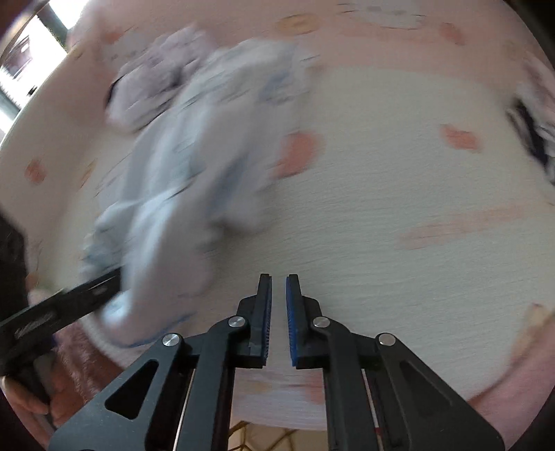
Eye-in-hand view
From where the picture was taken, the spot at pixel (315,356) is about 2.6 in away.
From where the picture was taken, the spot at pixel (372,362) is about 2.5 in away.
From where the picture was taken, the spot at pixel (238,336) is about 2.9 in away.
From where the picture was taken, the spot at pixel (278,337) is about 6.4 in away.
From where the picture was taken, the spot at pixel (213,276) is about 7.9 in away.
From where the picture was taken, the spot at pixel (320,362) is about 2.6 in away.
